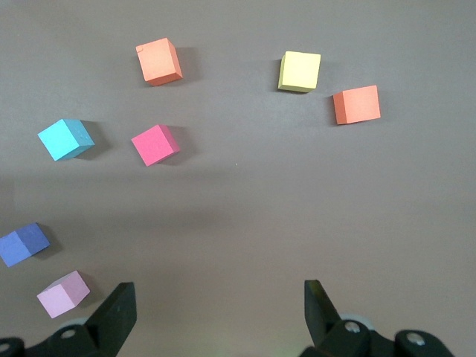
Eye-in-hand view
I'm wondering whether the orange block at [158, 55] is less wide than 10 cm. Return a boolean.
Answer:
true
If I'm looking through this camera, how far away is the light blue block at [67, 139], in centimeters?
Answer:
Roughly 54.0 cm.
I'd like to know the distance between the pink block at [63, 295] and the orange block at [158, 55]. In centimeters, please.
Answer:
I get 51.4 cm.
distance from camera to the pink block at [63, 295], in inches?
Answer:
Estimated at 23.0 in.
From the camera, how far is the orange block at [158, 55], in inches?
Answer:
Around 20.2 in.
